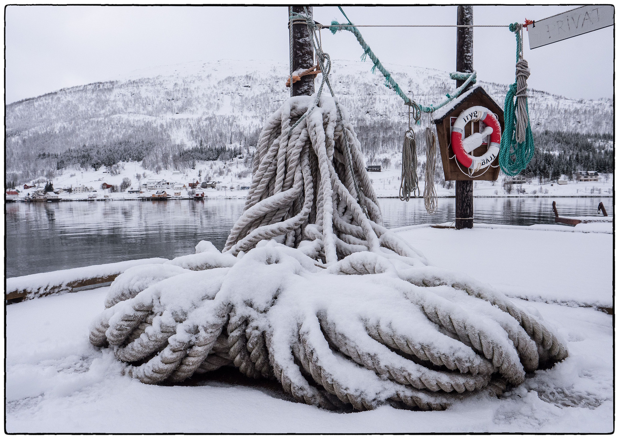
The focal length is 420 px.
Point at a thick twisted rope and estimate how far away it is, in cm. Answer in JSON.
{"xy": [308, 299], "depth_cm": 180.3}
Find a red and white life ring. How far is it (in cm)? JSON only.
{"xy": [475, 138], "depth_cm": 480.7}
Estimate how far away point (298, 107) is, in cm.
268.1
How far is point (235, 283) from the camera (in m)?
1.80
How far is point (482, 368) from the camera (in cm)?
169.2
